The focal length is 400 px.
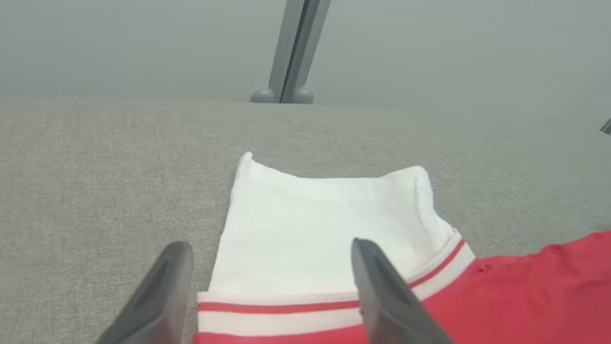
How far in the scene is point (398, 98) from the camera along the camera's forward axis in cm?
79.0

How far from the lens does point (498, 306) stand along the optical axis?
20.6 cm

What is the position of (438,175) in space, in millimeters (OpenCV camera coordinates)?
(101, 3, 312)

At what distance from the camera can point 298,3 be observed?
0.601 meters

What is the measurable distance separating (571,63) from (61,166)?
3.292 ft

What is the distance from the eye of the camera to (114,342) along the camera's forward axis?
2.63 inches

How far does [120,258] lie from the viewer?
0.174 metres

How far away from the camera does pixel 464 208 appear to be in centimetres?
28.1

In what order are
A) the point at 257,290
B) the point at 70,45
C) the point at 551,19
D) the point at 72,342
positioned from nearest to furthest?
the point at 72,342
the point at 257,290
the point at 70,45
the point at 551,19

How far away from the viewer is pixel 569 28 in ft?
2.734

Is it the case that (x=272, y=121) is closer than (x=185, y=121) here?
No

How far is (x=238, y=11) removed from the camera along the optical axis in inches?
22.31

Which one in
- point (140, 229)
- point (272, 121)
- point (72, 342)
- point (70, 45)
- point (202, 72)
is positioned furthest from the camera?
point (202, 72)

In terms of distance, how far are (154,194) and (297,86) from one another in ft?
1.665

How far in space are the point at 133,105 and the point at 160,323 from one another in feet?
0.839

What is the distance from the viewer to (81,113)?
272mm

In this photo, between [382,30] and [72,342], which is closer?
[72,342]

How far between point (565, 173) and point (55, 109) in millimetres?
427

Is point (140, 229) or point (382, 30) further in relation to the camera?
point (382, 30)

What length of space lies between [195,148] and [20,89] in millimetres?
391

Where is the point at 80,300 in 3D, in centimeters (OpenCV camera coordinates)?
(-9.2, 5.2, 15.3)

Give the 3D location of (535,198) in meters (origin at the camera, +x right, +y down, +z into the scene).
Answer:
(0.182, 0.021, 0.325)

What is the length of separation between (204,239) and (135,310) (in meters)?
0.123
